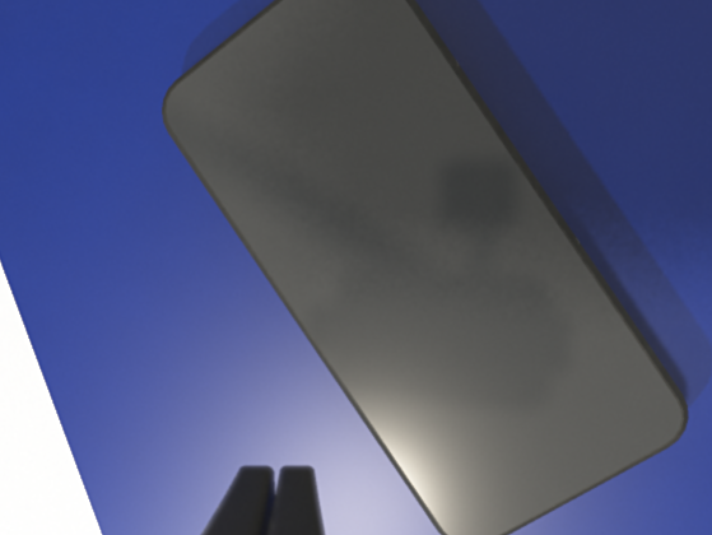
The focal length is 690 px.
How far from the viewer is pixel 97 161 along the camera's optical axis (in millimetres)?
188

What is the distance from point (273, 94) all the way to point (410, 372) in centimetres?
7.7

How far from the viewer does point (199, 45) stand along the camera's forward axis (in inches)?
7.06

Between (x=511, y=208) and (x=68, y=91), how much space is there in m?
0.12

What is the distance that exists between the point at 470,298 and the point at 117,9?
119 mm

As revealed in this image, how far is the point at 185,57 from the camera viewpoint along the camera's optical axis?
18.0cm

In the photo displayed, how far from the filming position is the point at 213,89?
0.563ft

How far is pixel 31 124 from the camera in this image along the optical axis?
190 millimetres

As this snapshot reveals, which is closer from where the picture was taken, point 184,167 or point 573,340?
point 573,340

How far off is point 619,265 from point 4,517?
192 millimetres

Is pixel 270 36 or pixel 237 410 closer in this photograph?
pixel 270 36

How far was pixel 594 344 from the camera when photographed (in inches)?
6.39

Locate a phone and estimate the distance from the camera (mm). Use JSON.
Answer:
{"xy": [422, 256], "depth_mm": 167}

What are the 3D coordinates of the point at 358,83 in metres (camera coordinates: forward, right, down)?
(0.165, 0.001, -0.044)

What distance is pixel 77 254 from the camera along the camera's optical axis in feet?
0.63

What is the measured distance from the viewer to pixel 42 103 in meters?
0.19

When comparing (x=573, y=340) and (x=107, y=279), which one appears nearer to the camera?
(x=573, y=340)

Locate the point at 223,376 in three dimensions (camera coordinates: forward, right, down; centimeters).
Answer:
(18.8, -3.6, 3.0)
